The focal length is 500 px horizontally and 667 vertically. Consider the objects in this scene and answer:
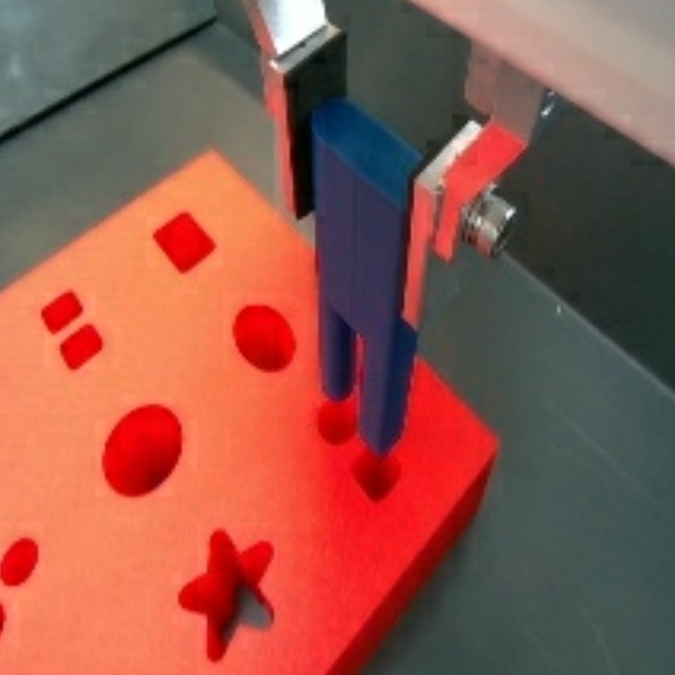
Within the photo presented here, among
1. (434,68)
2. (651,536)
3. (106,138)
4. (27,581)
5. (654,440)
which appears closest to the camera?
(27,581)

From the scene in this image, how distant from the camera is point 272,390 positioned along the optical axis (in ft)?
0.773

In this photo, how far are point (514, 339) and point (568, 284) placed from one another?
0.147 ft

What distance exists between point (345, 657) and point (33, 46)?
0.468 m

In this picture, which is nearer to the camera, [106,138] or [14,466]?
[14,466]

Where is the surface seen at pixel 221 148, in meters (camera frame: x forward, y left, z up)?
(0.413, 0.096, 0.118)

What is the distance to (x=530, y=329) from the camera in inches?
12.19

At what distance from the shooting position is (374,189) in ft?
0.408

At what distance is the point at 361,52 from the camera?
373 millimetres

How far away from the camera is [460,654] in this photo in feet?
0.730

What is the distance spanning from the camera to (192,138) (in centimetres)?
42.1

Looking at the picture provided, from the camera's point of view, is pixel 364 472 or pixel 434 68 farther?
pixel 434 68

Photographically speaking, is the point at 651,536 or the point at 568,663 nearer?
the point at 568,663

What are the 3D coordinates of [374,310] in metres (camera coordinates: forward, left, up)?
(0.150, -0.011, 0.006)

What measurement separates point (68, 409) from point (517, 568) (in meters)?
0.223

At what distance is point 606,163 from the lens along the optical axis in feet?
0.880

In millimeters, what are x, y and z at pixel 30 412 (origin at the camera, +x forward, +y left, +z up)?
(235, 146, -27)

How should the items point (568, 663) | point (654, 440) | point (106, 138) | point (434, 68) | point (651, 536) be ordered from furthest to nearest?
point (106, 138), point (434, 68), point (654, 440), point (651, 536), point (568, 663)

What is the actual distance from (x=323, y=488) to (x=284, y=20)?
5.45 inches

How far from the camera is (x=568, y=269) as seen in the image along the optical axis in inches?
12.11

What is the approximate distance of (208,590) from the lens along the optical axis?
0.201 m

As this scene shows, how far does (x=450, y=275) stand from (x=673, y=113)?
2.80 inches

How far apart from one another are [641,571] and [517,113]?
216 millimetres
